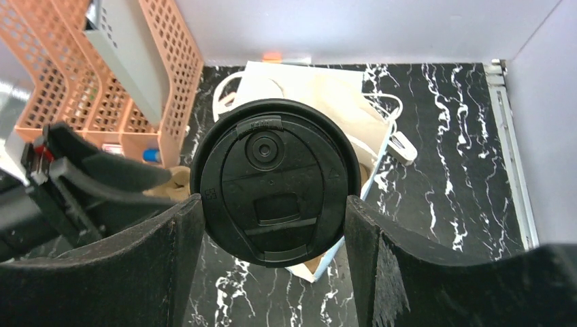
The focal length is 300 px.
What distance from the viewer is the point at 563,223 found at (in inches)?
19.15

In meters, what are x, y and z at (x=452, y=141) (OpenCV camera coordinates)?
(0.332, -0.051, 0.594)

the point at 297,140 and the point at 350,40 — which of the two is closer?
the point at 297,140

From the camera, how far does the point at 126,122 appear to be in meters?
0.607

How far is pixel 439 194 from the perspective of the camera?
1.826ft

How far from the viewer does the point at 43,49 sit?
0.653 meters

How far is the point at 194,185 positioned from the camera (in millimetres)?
143

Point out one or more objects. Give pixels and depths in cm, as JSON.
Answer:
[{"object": "black-lidded coffee cup", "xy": [275, 171], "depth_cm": 14.0}]

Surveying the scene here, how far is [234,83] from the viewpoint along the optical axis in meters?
0.704

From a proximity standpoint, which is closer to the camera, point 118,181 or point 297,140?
point 297,140

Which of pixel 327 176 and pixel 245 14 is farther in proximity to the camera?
pixel 245 14

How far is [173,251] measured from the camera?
10.6 cm

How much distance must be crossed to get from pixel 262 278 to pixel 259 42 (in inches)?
20.01

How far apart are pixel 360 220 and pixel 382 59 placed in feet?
2.156

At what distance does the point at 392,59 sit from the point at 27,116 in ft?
2.659

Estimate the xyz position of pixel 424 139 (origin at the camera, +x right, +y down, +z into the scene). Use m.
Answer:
(0.277, -0.054, 0.601)

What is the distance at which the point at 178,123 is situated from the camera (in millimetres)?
635

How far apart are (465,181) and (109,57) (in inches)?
25.03
